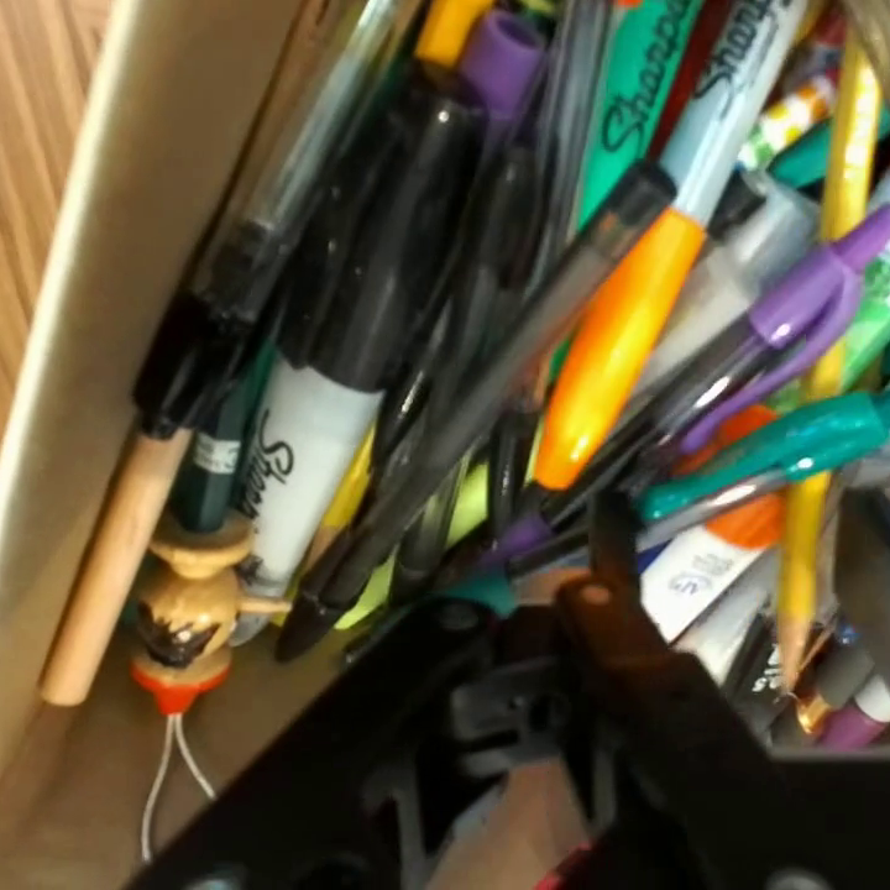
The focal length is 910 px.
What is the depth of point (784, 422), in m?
0.17
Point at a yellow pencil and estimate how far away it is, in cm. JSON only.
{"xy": [857, 115], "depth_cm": 14.7}
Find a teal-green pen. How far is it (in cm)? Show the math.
Position in the image: (626, 134)
Opposite edges: (598, 95), (657, 117)
Size in the image = sqrt((657 - 598)^2 + (117 - 95)^2) = 63 px
Real size: about 1.0 cm
Depth = focal length * real size / size in the image = 910 * 1.0 / 63 = 14.4 cm
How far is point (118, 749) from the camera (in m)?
0.17
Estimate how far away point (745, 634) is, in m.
0.20
